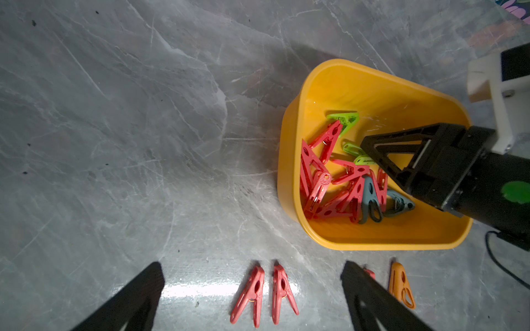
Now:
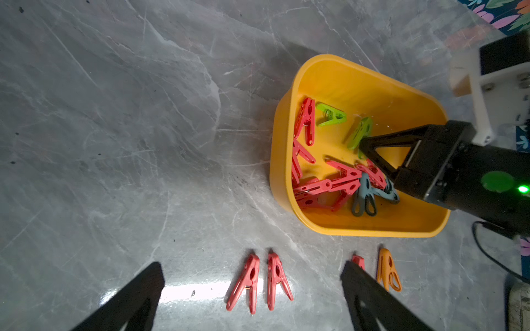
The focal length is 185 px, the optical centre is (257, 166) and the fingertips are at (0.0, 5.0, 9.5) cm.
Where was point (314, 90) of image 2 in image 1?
[324, 95]
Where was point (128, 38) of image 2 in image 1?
[135, 48]
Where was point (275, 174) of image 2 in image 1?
[283, 183]
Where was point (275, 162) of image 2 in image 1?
[283, 171]
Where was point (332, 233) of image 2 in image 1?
[341, 248]
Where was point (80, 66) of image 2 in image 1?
[89, 77]
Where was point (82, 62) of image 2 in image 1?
[91, 73]
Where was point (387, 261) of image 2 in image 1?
[400, 276]
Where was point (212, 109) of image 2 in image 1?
[219, 117]
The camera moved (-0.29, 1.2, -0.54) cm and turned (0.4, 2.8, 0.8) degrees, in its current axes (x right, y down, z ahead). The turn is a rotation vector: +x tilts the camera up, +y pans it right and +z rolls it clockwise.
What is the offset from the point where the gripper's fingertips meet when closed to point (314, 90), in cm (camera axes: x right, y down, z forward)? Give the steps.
In image 1: (324, 95)
Lens distortion: small
Corrected for the turn = (324, 95) rotated by (-0.4, -2.8, -0.8) degrees = (313, 97)
Disparity in y = 97 - 90 = 7 px, too small to triangulate
Estimated depth ≈ 23.2 cm
Right of the camera ≈ 7.3 cm
Down from the camera ≈ -8.9 cm
Offset = (right, down, depth) - fingertips = (7.3, -8.9, 23.2) - (0.0, 5.0, 9.5) = (7.3, -13.9, 13.7) cm
Would closing now pinch that exact spot? no
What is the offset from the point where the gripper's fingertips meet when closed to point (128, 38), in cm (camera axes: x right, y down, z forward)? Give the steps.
In image 1: (135, 48)
Lens distortion: small, but non-square pixels can throw off triangulation
Estimated depth ≈ 18.3 cm
Right of the camera ≈ -12.7 cm
Down from the camera ≈ -11.9 cm
Offset = (right, down, depth) - fingertips = (-12.7, -11.9, 18.3) - (0.0, 5.0, 9.5) = (-12.7, -16.9, 8.8) cm
Would closing now pinch that exact spot? no
